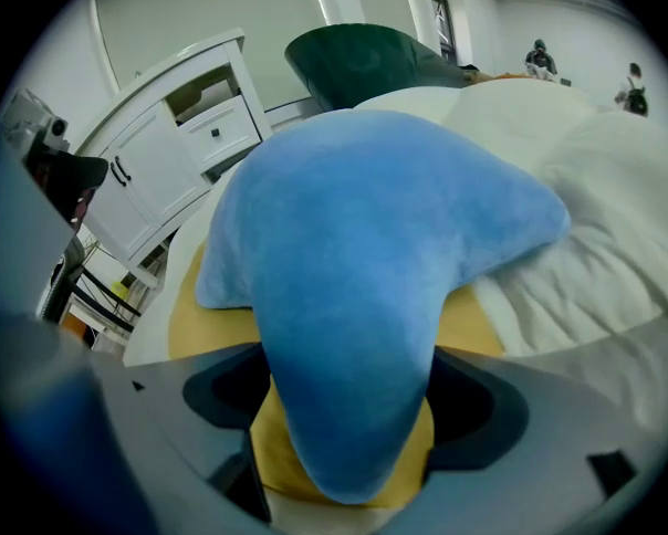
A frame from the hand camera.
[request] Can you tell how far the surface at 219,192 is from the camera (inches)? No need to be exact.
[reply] 14
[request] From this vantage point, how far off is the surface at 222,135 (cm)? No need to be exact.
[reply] 49
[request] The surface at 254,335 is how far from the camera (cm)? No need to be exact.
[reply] 15
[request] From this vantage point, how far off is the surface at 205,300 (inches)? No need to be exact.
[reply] 7
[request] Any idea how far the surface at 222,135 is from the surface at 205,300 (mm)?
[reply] 707
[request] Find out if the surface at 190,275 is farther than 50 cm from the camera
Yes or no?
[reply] No
